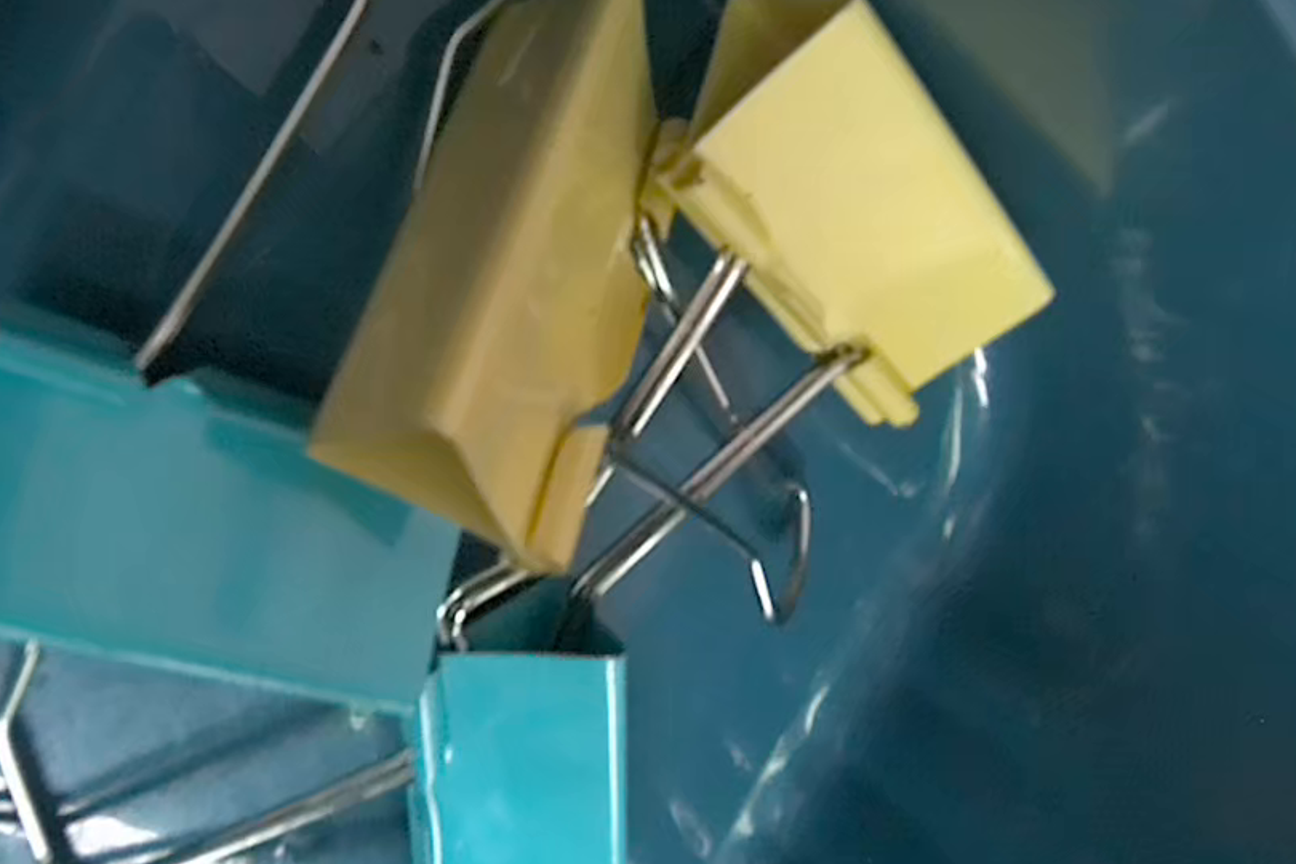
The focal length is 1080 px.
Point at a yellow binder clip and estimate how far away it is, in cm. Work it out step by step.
Location: (813, 170)
Endpoints: (749, 271), (935, 107)
Size in the image = √((935 - 749)² + (271 - 107)²) = 248 px
True size ≈ 2.5 cm
Distance from the camera = focal length × true size / size in the image = 1080 × 2.5 / 248 = 10.9 cm
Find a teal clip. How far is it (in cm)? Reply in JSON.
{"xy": [130, 522], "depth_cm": 10.0}
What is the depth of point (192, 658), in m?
0.10
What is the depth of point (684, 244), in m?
0.13
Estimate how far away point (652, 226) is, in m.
0.12
